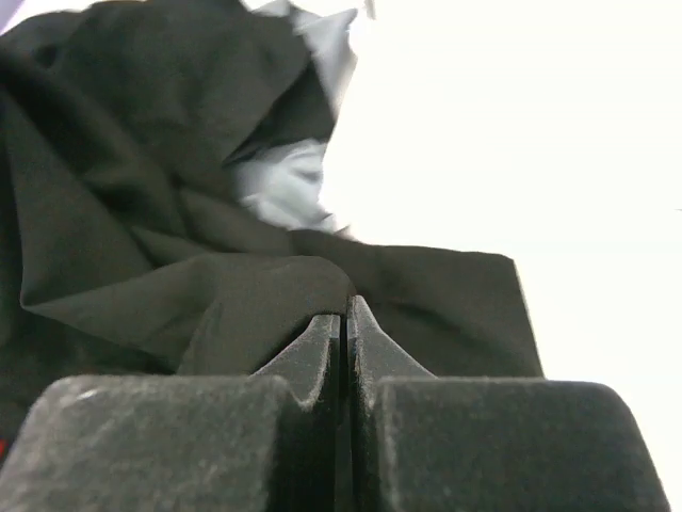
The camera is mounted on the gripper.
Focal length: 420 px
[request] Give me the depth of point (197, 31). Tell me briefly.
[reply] 12.7 inches or so.
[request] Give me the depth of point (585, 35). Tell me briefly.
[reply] 12.2 inches or so.
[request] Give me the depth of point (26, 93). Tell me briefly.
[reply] 10.1 inches or so.
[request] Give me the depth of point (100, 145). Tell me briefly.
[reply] 10.1 inches or so.
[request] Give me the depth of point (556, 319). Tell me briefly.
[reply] 9.9 inches or so.
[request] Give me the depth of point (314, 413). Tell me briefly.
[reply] 1.8 inches or so.
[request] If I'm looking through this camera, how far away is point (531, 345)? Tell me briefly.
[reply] 9.1 inches.
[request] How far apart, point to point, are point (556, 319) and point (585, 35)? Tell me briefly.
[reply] About 8.6 inches apart.
